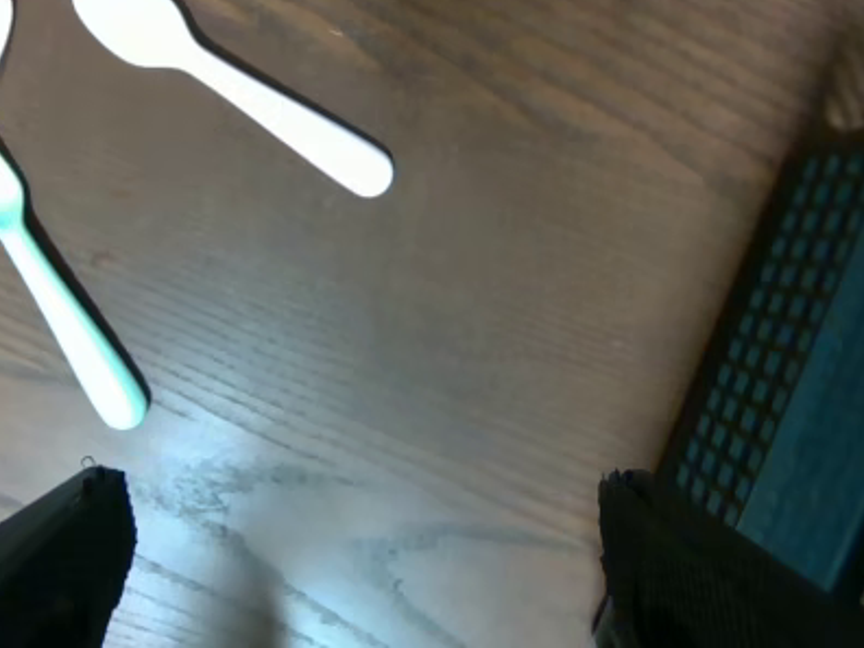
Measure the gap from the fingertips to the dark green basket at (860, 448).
Around 34.2 centimeters
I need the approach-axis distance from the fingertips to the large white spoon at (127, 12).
Around 25.7 centimeters
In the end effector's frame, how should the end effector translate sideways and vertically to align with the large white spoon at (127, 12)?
Left: 10.2 centimeters, then up: 3.2 centimeters
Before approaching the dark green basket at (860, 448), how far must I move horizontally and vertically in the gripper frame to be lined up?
Right: 23.9 centimeters, then down: 15.6 centimeters
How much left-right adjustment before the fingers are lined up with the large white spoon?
Left: 10.2 centimeters
